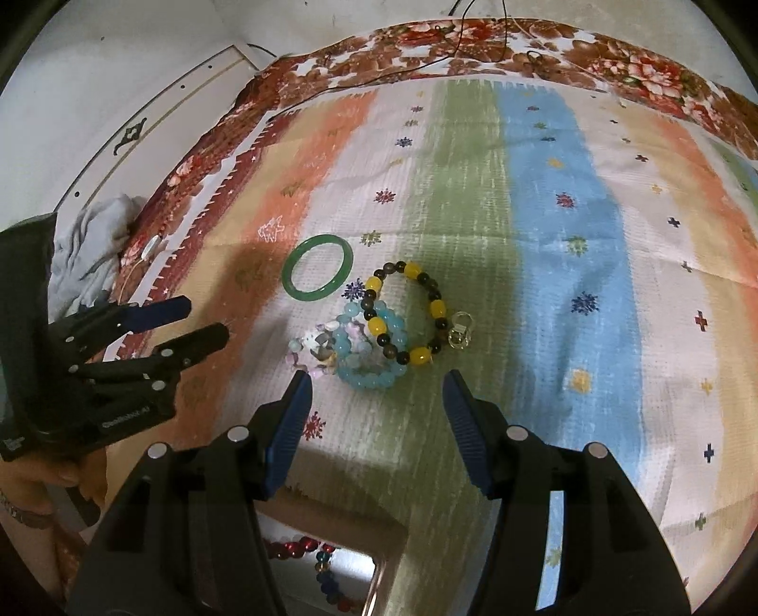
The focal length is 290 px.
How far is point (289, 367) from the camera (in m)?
0.227
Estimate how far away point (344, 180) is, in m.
0.329
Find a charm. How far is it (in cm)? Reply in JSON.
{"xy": [462, 321], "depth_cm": 20.8}
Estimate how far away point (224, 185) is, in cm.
44.5
